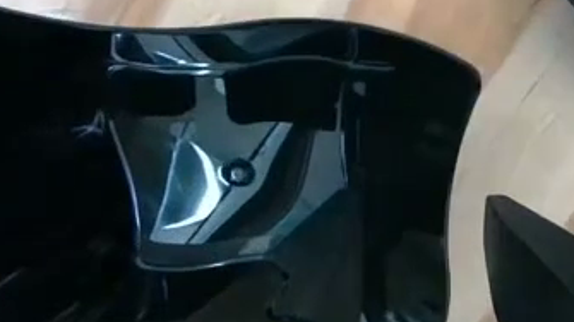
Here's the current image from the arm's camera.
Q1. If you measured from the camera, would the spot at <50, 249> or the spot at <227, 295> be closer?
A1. The spot at <227, 295> is nearer the lens.

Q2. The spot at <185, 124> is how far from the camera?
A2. 4.6 in from the camera.

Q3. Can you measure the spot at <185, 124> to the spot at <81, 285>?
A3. approx 1.5 in

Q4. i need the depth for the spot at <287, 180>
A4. Somewhere near 4.6 in.

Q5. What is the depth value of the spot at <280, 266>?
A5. Close to 3.0 in.

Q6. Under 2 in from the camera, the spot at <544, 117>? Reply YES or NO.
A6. NO

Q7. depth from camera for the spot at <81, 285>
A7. I'd say 4.7 in.

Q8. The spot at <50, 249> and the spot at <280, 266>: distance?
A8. Straight line: 2.3 in.

